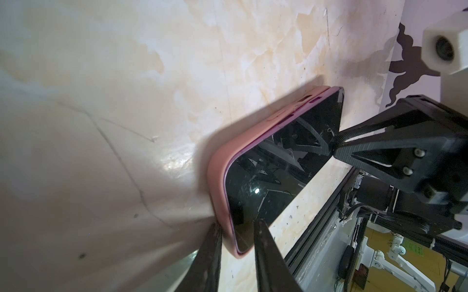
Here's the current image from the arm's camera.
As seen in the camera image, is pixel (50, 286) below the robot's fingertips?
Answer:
yes
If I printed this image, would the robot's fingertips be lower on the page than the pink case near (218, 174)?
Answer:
yes
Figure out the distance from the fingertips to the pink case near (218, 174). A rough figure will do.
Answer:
41 millimetres
